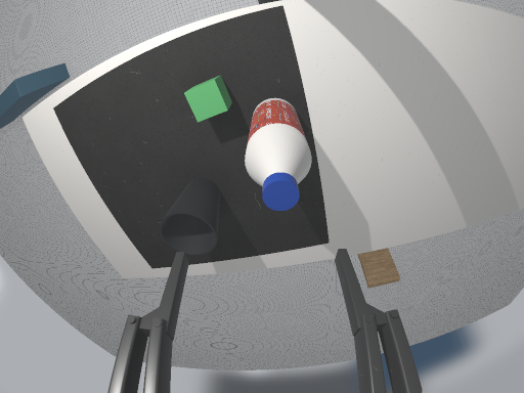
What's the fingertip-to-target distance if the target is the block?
Distance from the claw tips to the block is estimated at 23.7 cm.

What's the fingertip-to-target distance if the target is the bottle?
Distance from the claw tips to the bottle is estimated at 10.3 cm.

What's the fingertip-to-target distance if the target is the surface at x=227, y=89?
Distance from the claw tips to the surface at x=227, y=89 is estimated at 27.6 cm.

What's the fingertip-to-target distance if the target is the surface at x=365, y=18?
Distance from the claw tips to the surface at x=365, y=18 is estimated at 34.4 cm.

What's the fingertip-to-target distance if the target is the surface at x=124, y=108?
Distance from the claw tips to the surface at x=124, y=108 is estimated at 35.5 cm.

